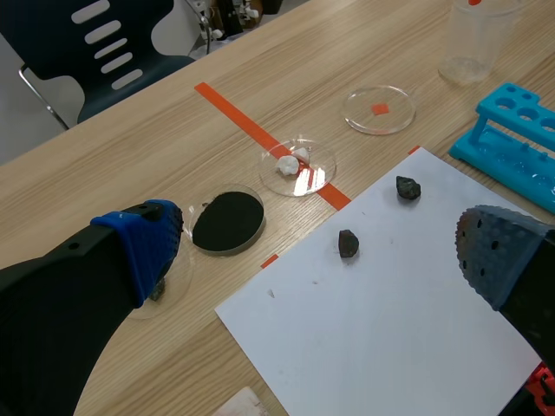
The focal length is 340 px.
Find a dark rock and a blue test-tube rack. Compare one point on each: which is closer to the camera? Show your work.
Dark rock: pixel (349, 243), depth ≈ 32.4 cm
Blue test-tube rack: pixel (512, 141), depth ≈ 37.3 cm
Depths: 32.4 < 37.3
Closer: dark rock
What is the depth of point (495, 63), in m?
0.473
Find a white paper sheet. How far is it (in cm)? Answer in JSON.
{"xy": [372, 347], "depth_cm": 28.5}
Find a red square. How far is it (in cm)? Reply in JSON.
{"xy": [380, 109], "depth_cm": 44.6}
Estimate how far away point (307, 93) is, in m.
0.486
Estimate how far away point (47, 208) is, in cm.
42.2
